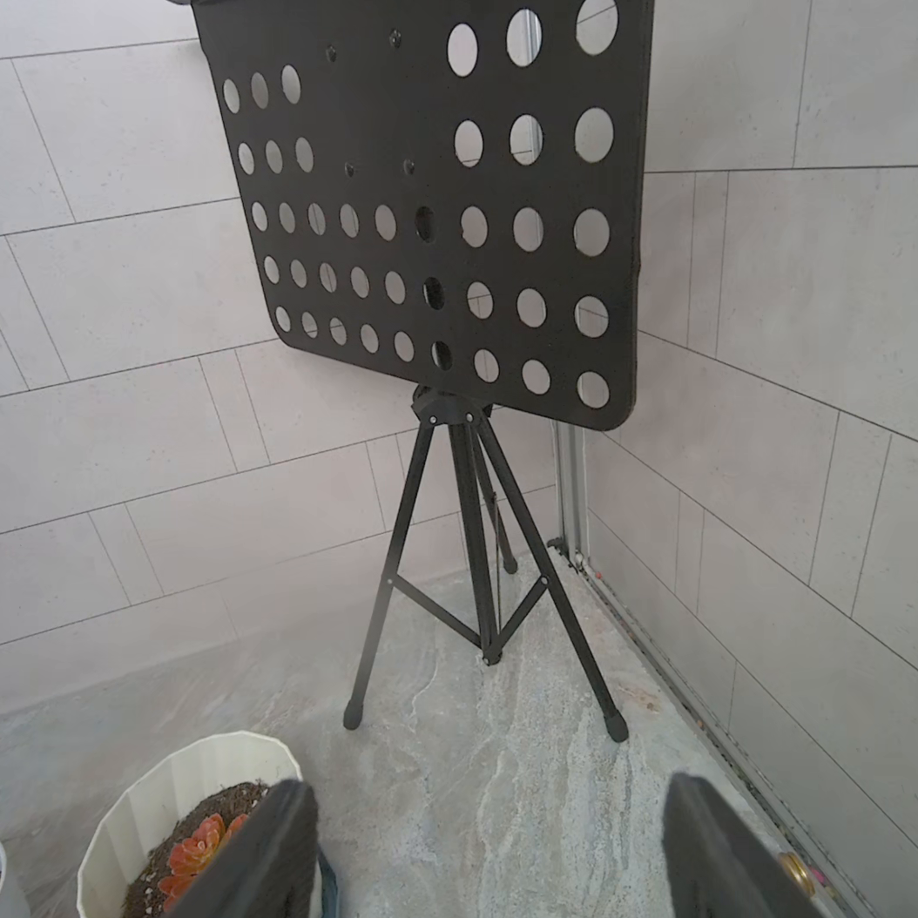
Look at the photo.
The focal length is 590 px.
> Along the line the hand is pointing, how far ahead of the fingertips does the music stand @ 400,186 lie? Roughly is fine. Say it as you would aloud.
thirty-eight centimetres
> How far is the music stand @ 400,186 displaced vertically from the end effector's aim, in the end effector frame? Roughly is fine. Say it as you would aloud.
up seven centimetres
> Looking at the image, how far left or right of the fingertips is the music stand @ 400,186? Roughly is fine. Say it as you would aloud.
left six centimetres
